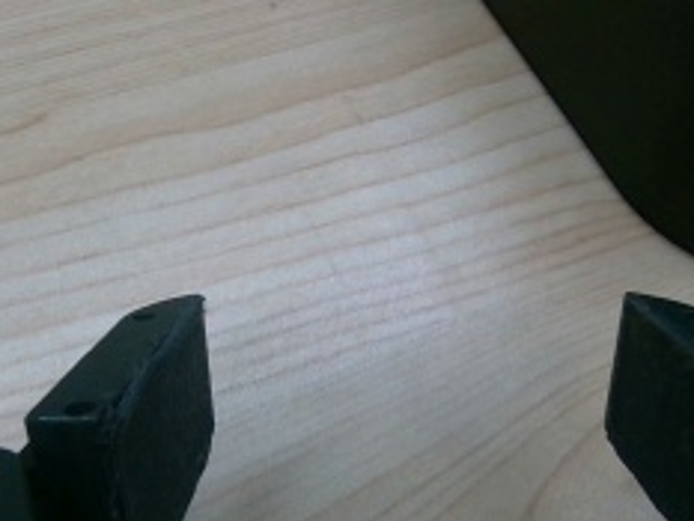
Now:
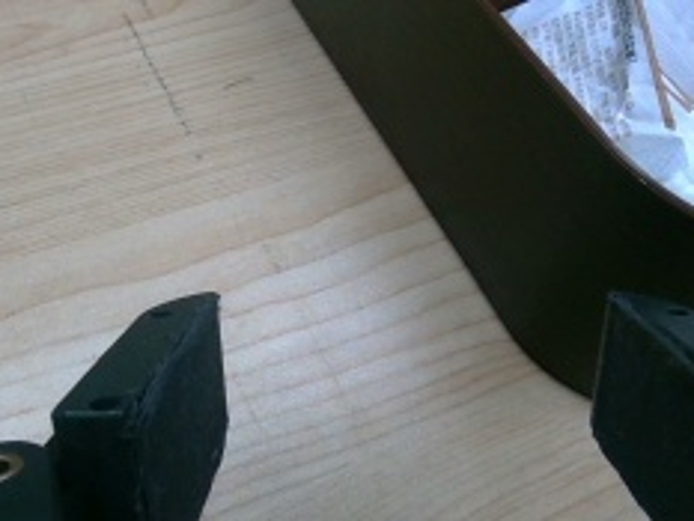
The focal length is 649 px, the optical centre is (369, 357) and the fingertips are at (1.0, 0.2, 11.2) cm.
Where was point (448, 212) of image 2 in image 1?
[548, 67]
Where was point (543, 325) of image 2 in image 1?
[658, 185]
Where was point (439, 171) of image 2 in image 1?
[538, 24]
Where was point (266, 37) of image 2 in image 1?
out of view
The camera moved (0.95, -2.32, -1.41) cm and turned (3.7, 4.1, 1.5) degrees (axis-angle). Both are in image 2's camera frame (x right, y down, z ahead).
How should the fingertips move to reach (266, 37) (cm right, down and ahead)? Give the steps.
Match in image 1: out of view, so can't triangulate
Depth by eye ≈ 22.1 cm
Right of the camera = (x − centre x) × depth ÷ focal length = (266 − 369) × 22.1 ÷ 649 = -3.5 cm
Down from the camera = (y − centre y) × depth ÷ focal length = (37 − 357) × 22.1 ÷ 649 = -10.9 cm
Offset = (right, down, depth) − fingertips = (-3.5, -10.9, 22.1) − (1.0, 0.2, 11.2) = (-4.5, -11.1, 10.9) cm
Would the fingertips close on that exact spot? no
